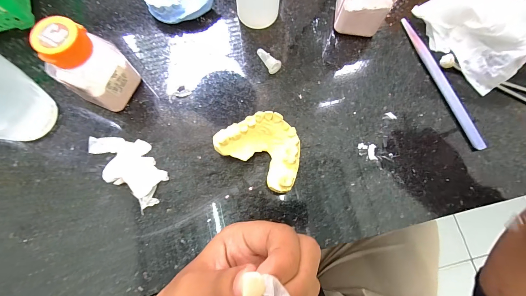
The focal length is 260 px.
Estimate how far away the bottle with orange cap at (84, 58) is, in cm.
19.8
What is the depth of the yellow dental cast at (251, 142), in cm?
21.0
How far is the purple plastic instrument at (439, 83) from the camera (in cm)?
23.8
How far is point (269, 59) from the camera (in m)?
0.232
